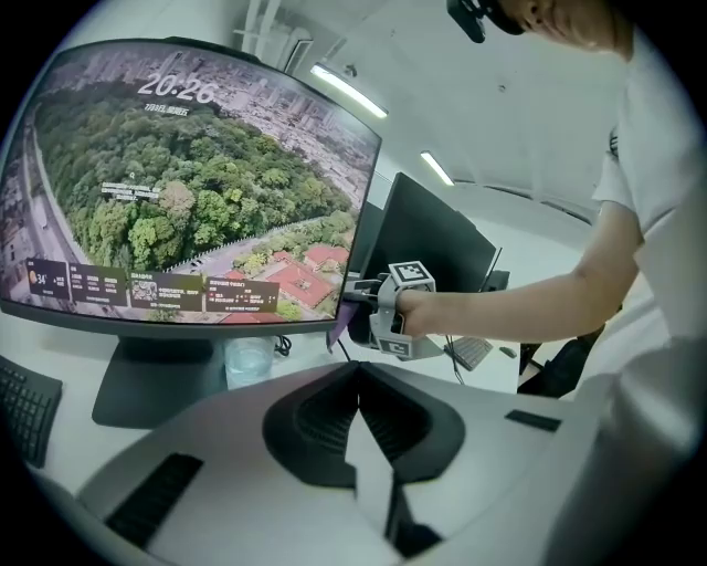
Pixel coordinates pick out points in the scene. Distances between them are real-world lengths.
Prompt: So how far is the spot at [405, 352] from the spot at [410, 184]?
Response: roughly 33.1 centimeters

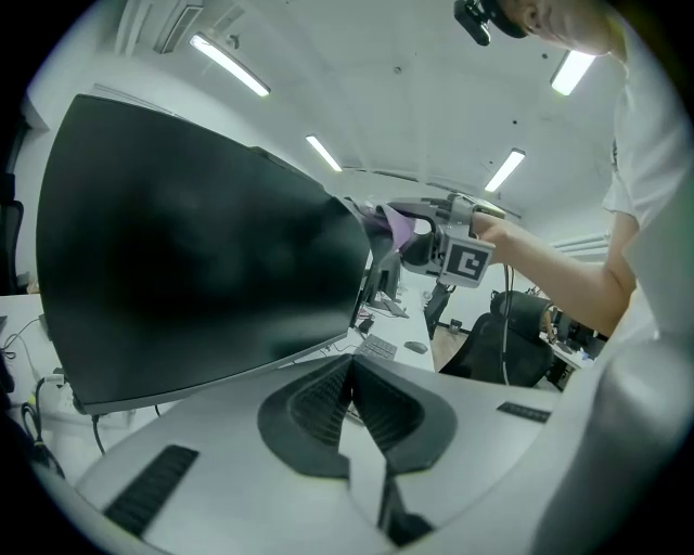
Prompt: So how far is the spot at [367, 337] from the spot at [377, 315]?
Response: roughly 39.2 centimeters

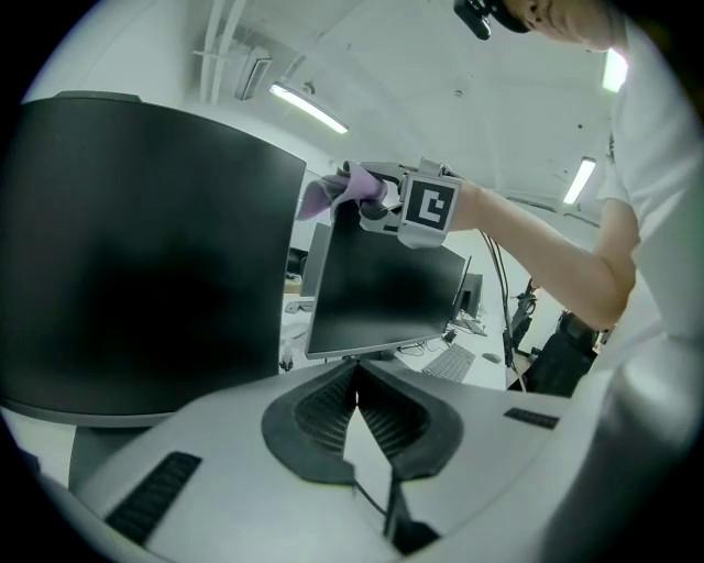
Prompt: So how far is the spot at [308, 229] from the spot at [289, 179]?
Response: roughly 291.3 centimeters

